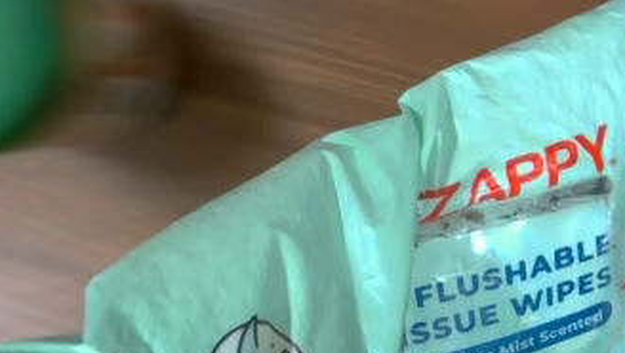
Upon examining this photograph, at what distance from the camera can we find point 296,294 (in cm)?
7.3

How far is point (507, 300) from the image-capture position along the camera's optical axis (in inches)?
3.97

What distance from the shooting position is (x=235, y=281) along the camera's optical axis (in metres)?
0.072

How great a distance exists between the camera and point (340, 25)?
0.708 feet

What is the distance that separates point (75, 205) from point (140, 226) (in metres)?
0.027

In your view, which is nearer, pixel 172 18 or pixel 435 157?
pixel 435 157

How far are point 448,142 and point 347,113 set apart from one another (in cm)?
12.6

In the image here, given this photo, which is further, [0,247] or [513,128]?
[0,247]

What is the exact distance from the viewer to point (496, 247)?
3.88 inches

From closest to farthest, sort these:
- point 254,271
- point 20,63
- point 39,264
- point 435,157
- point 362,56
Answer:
point 254,271 < point 435,157 < point 20,63 < point 362,56 < point 39,264

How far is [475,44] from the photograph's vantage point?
0.686ft

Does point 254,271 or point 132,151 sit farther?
point 132,151

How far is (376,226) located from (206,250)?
0.022 meters

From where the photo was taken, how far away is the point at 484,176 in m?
0.096

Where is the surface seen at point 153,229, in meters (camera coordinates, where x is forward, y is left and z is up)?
(0.234, 0.060, -0.020)

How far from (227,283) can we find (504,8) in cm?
16.8

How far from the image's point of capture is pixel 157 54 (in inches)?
8.87

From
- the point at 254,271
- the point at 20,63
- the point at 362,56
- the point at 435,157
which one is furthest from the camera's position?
the point at 362,56

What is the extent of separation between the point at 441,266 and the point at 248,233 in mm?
36

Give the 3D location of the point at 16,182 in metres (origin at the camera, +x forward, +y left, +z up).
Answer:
(0.241, 0.116, -0.002)

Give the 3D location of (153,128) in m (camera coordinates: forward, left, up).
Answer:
(0.230, 0.059, 0.018)

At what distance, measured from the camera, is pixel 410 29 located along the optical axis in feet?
0.695
